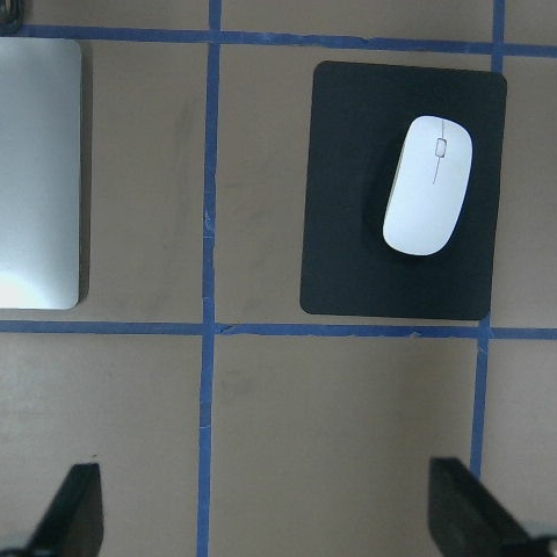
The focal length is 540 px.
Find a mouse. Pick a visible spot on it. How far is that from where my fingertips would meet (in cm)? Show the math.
Where the fingertips would meet: pixel (261, 472), depth: about 16.0 cm
Mouse: pixel (434, 165), depth: about 43.2 cm
Ahead = object depth - fingertip depth = 43.2 - 16.0 = 27.2 cm
Right of the fingertips: about 15.9 cm
Down from the fingertips: about -14.8 cm
Distance = sqrt(ahead^2 + right^2 + down^2) = sqrt(27.2^2 + 15.9^2 + (-14.8)^2) = 34.8 cm
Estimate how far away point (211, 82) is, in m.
0.441
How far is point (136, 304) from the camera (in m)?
0.451
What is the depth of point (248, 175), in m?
0.448
